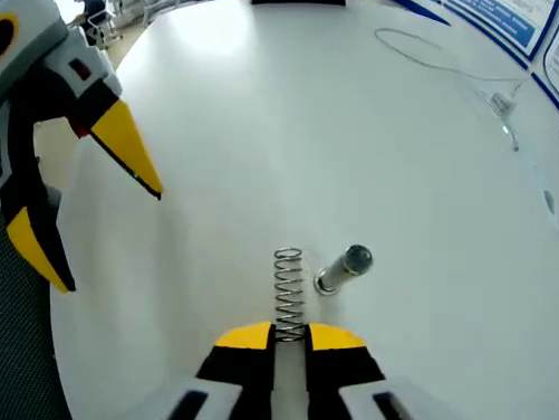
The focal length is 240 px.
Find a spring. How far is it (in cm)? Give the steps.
Position in the image: (288, 289)
Edge pixels: (275, 295), (303, 294)
Span in the image = √((303 − 275)² + (295 − 294)²) = 28 px
True span ≈ 1.6 cm
Distance = focal length × true span ÷ span in the image = 240 × 1.6 ÷ 28 = 13.7 cm
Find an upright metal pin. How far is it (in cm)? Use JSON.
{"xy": [341, 268], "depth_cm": 8.6}
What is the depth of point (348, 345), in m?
0.078
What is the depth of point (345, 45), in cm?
26.7
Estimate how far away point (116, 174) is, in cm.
15.6
